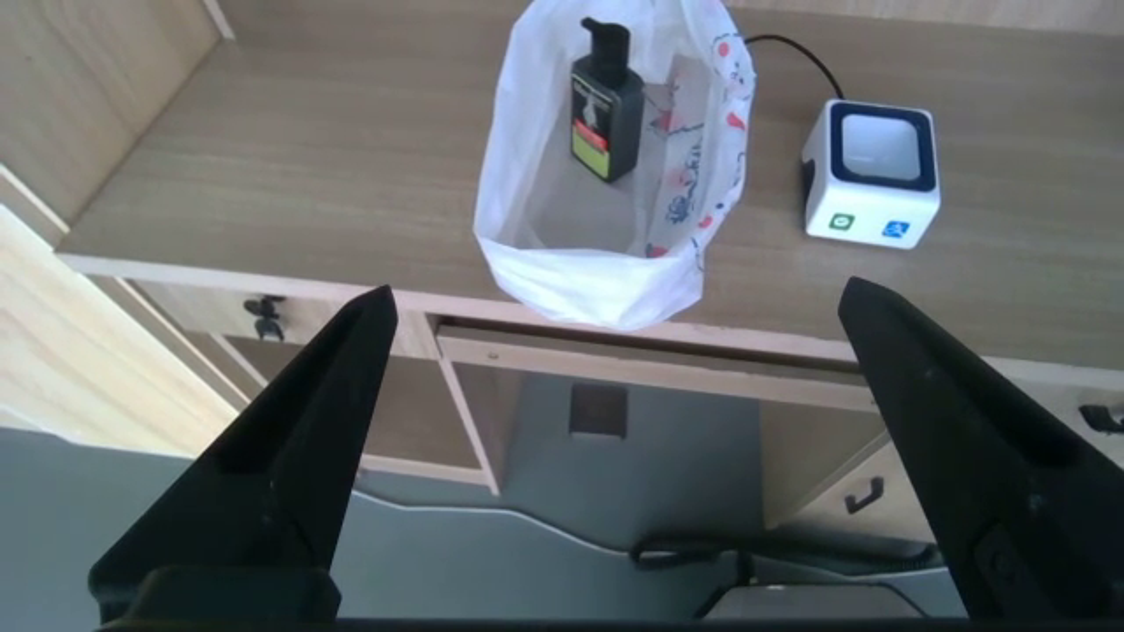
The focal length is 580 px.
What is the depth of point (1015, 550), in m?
0.08
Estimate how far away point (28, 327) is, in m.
0.64
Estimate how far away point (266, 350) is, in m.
0.72
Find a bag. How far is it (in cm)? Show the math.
Position in the image: (589, 288)
Opposite edges: (488, 137), (743, 176)
Span in the image = √((743 - 488)² + (176 - 137)²) = 258 px
Actual span ≈ 18.3 cm
Distance from the camera = focal length × actual span / span in the image = 580 × 18.3 / 258 = 41.1 cm
